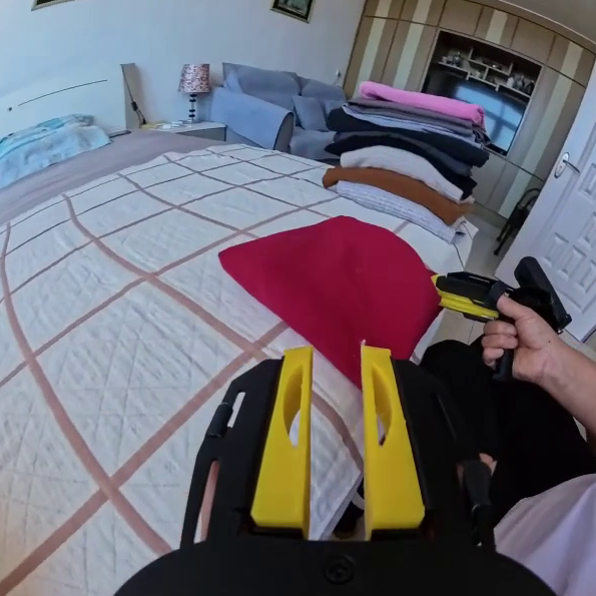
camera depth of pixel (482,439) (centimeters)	29.1
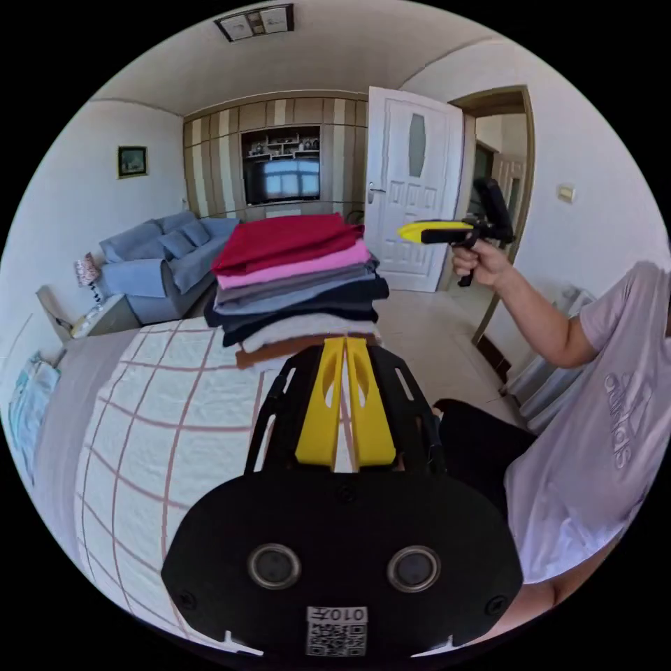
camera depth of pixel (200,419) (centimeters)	39.0
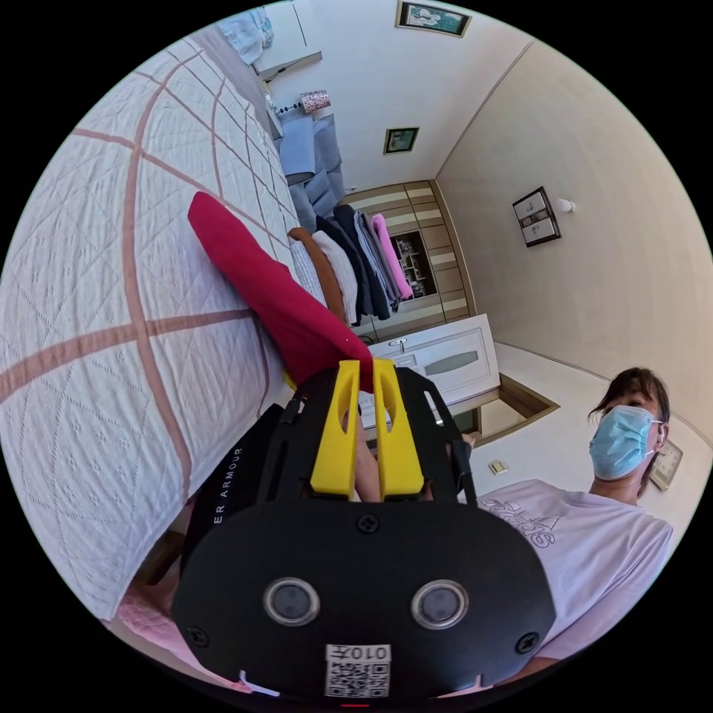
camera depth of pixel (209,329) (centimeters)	18.8
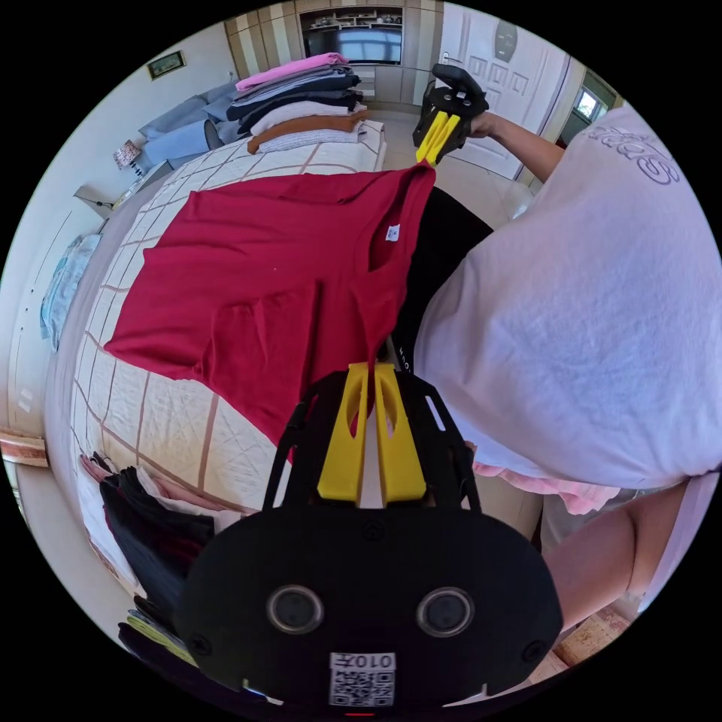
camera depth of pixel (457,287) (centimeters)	26.4
